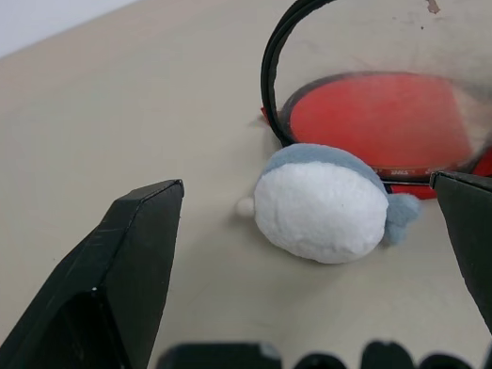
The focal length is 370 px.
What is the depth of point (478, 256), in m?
0.08
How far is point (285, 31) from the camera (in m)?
0.20
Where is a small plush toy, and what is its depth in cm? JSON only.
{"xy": [319, 204], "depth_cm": 18.8}
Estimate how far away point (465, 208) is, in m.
0.09
